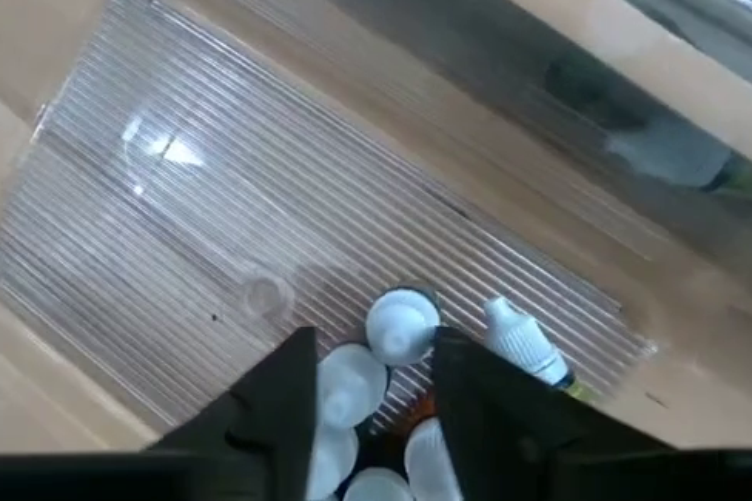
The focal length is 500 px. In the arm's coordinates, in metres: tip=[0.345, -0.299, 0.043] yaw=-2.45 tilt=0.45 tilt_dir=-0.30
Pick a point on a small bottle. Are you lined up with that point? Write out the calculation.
Small bottle: at (517, 341)
Going straight down, the gripper lands at: (385, 336)
Offset right in the picture: about 0.034 m
Offset up in the picture: about -0.003 m
Picture right, in the arm's axes = (cos(yaw), sin(yaw)) = (cos(-2.45), sin(-2.45)) = (-0.770, -0.638)
Picture up, in the arm's axes = (-sin(yaw), cos(yaw)) = (0.638, -0.770)
Move = offset right * picture right + offset up * picture up = 0.034 * (-0.770, -0.638) + (-0.003) * (0.638, -0.770) = (-0.028, -0.019) m
New position = tip + move = (0.345, -0.299) + (-0.028, -0.019) = (0.317, -0.318) m
Distance to move = sqrt((-0.028)^2 + (-0.019)^2) = 0.034 m
Lined up (within 0.02 m)? 0.034 >= 0.02, so no
